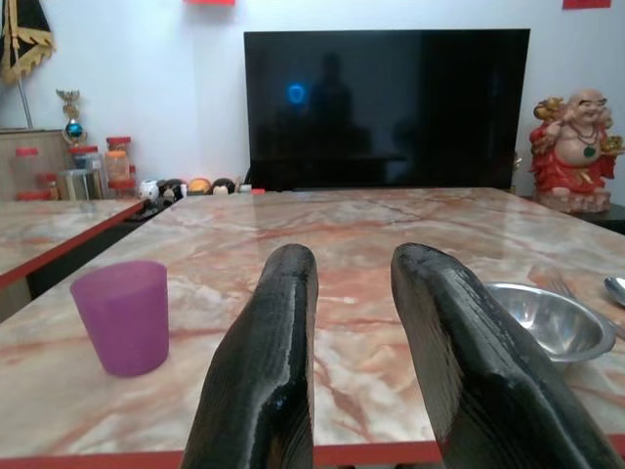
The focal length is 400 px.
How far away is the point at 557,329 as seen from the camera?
13.61 inches

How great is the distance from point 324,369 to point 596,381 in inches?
8.43

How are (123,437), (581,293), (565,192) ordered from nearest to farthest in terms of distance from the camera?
1. (123,437)
2. (581,293)
3. (565,192)

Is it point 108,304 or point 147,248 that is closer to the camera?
point 108,304

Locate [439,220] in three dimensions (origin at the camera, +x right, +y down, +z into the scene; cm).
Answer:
(25.1, -1.9, 77.6)

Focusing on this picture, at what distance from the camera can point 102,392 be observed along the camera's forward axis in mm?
317

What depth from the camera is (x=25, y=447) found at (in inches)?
10.50

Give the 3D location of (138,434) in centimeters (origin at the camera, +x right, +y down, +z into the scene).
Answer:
(-12.1, 14.2, 27.3)

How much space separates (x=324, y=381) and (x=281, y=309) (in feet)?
0.90

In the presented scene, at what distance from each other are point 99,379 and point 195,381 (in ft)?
0.28

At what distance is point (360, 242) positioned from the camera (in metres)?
0.66

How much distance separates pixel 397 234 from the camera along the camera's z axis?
0.69 meters

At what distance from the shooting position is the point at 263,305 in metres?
0.07

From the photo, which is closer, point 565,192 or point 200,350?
point 200,350

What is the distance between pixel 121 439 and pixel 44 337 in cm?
19.6

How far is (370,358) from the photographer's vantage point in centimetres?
34.6

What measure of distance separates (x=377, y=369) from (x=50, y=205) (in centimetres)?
102.2

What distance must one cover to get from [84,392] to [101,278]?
0.300 ft

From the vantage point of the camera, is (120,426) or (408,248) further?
(120,426)

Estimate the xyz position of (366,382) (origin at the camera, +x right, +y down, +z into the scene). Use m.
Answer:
(0.044, 0.122, 0.316)

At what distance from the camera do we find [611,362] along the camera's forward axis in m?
0.33

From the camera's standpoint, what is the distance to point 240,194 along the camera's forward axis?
3.518 ft

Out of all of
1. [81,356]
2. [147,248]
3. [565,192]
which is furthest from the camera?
[565,192]
